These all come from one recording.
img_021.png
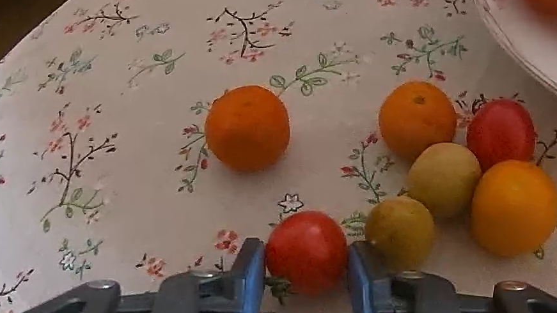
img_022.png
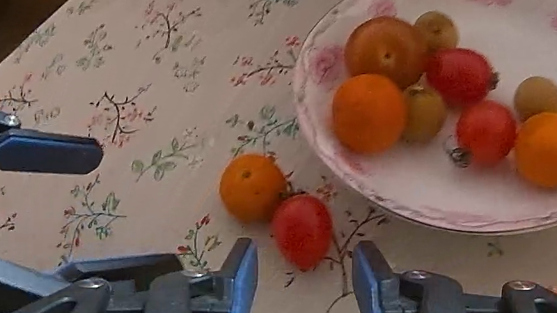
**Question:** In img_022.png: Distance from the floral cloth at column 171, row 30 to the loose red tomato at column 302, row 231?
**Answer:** About 20.8 cm.

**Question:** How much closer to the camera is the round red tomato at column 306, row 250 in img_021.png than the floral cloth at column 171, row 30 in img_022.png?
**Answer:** 20.5 cm.

